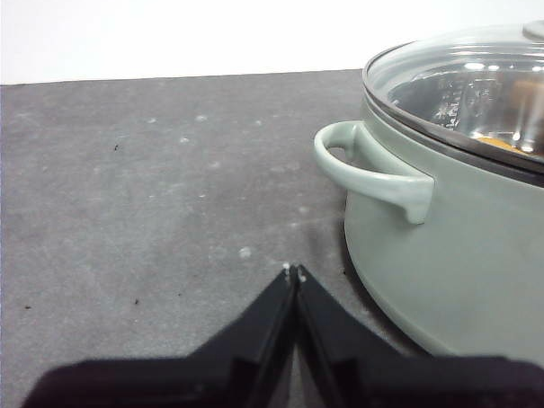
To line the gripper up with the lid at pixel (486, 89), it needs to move 0.15 metres to the right.
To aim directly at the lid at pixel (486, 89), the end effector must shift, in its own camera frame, up.
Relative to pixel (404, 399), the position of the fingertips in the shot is higher.
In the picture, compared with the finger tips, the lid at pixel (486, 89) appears higher.
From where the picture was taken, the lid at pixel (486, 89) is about 0.32 metres away.
